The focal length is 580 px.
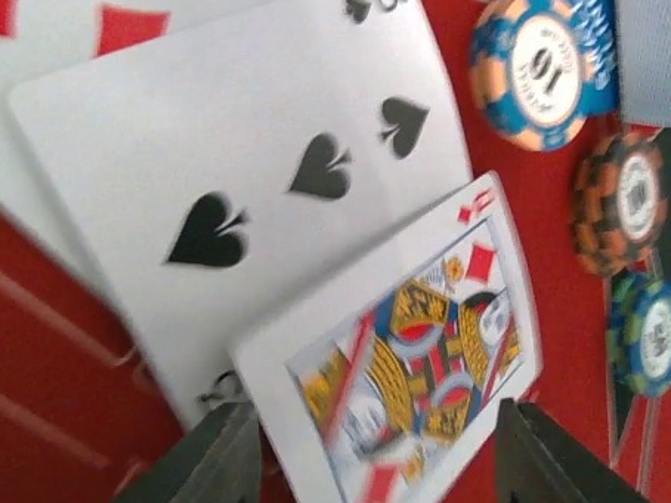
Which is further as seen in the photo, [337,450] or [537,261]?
[537,261]

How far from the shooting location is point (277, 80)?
104 mm

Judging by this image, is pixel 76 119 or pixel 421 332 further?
pixel 421 332

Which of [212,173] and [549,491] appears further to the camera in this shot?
[212,173]

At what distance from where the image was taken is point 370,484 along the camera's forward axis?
4.80 inches

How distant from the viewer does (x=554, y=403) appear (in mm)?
169

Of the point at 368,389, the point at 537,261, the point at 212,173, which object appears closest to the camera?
the point at 212,173

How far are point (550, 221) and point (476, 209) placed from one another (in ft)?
0.121

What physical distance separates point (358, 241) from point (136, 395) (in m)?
0.050

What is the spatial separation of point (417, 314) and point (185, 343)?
53mm

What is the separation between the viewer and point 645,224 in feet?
0.576

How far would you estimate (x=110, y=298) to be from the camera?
8.9 cm

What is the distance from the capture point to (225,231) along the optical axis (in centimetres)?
9.9

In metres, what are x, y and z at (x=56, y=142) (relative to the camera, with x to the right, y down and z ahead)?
(-0.039, -0.015, 0.083)

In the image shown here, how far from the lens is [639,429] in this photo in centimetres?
20.5

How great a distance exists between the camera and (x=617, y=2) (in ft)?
0.575

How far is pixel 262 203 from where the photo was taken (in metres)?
0.103

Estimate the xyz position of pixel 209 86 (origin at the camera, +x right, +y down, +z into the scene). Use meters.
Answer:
(-0.021, -0.028, 0.097)

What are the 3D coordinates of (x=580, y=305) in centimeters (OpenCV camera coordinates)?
(7.6, 1.7, 17.6)

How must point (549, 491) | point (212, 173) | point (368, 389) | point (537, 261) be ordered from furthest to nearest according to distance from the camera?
point (537, 261), point (368, 389), point (212, 173), point (549, 491)

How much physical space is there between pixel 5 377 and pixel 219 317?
32 mm
